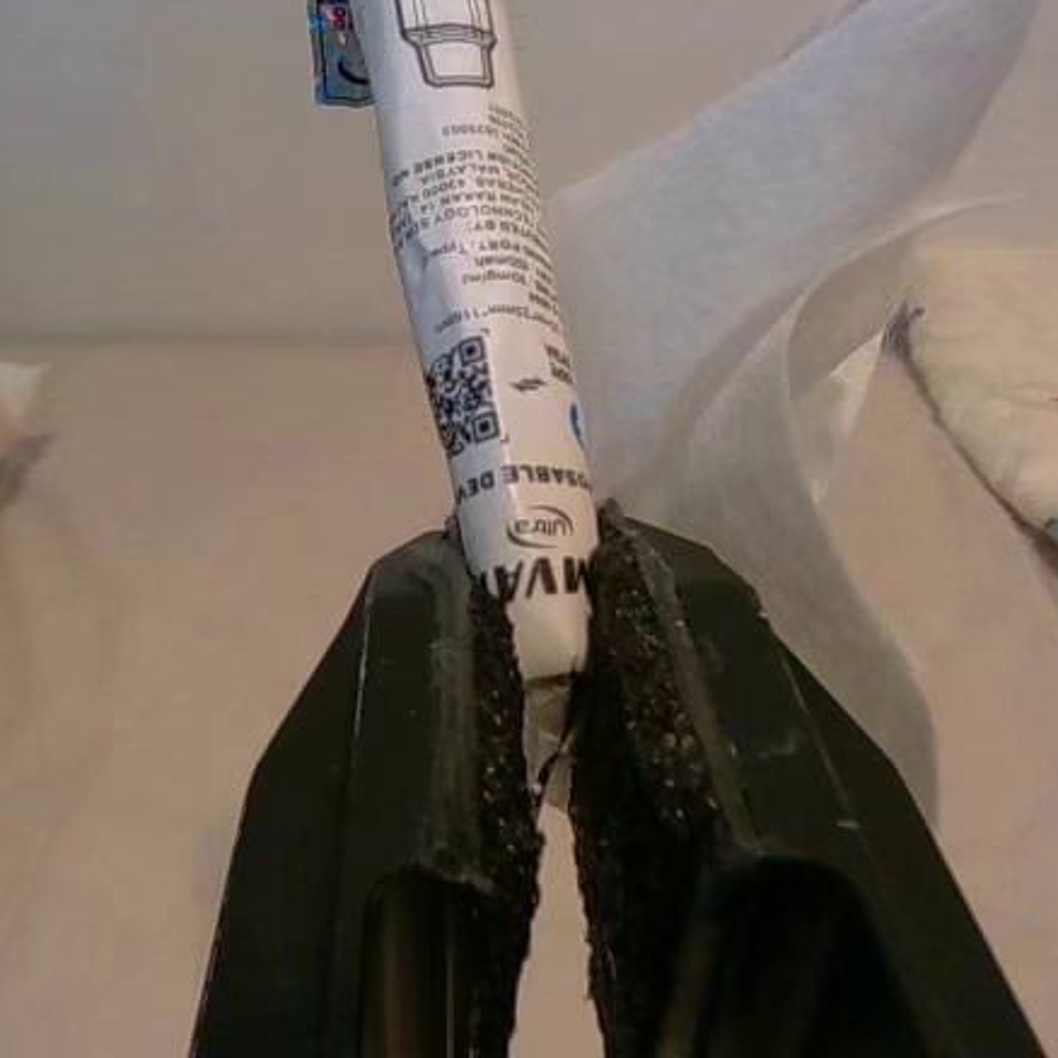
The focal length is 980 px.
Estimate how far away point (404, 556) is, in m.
0.09
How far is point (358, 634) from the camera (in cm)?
7.6
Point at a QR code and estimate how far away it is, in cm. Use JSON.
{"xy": [457, 375], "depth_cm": 9.7}
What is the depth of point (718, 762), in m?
0.06
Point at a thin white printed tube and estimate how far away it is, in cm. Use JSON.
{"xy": [474, 254], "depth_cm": 10.2}
